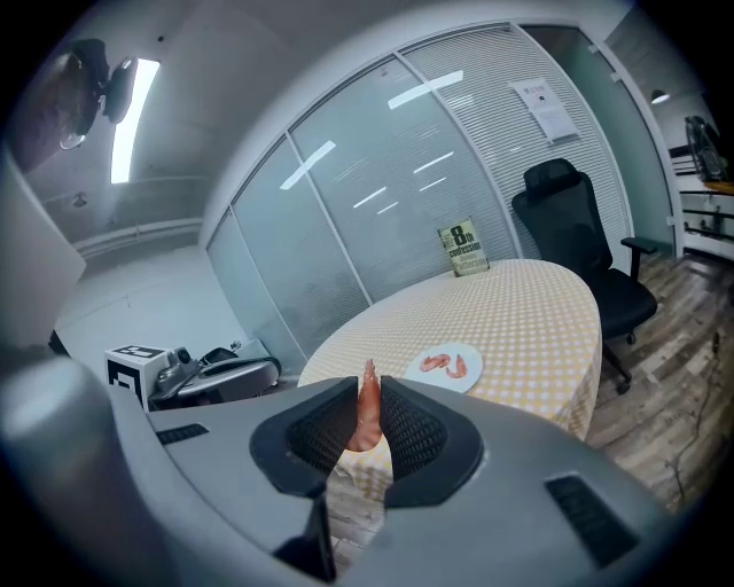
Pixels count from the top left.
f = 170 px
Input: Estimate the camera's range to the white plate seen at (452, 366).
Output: 295 mm.
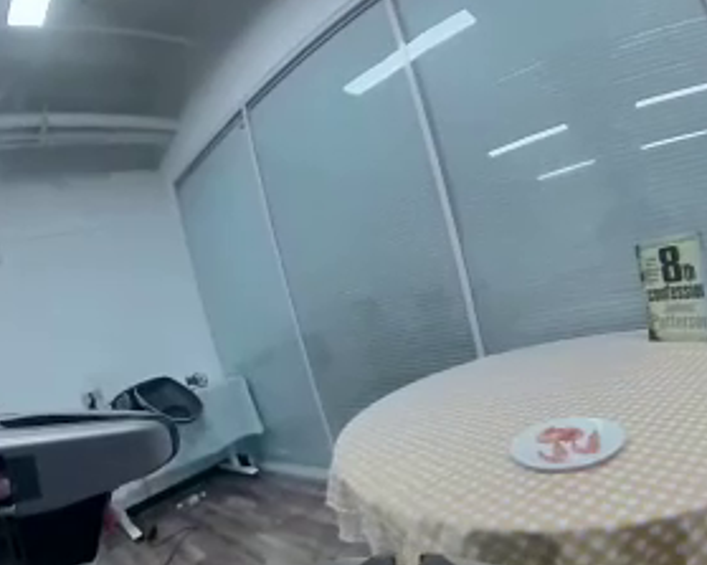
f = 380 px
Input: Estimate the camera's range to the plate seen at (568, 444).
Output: 407 mm.
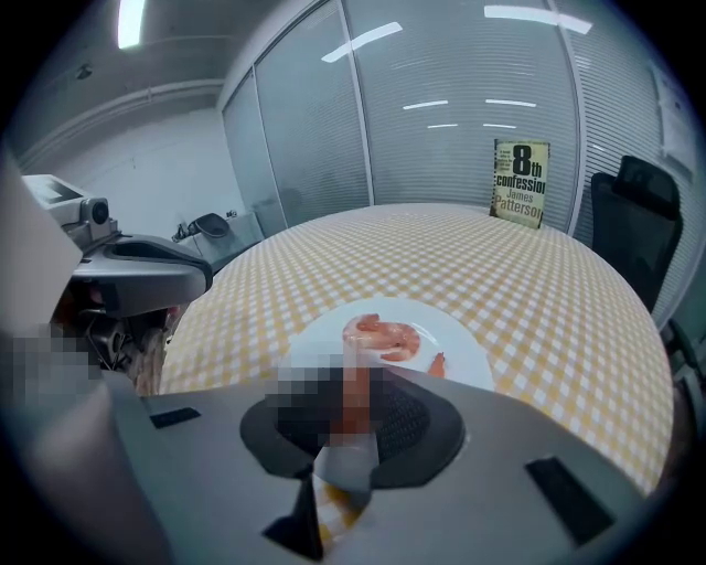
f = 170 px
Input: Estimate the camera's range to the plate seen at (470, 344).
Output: 108 mm.
